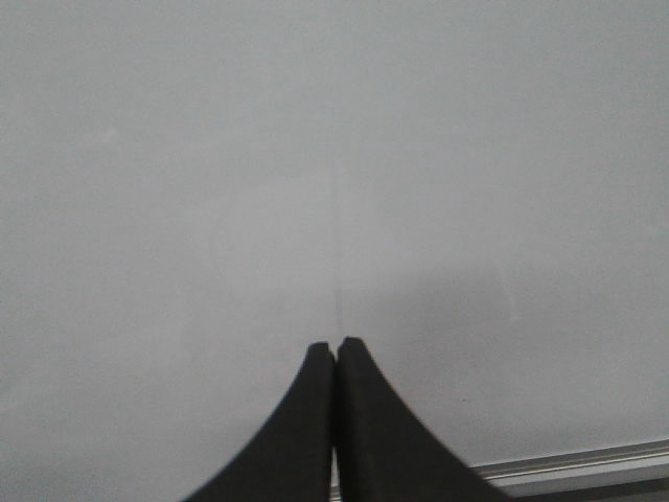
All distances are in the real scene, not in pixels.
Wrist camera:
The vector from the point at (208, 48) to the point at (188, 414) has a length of 17 centimeters.
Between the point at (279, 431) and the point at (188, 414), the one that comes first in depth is the point at (279, 431).
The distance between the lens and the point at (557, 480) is 23 centimeters.
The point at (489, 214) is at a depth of 22 centimeters.
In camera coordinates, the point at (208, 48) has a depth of 22 centimeters.
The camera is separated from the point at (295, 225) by 22 centimeters.
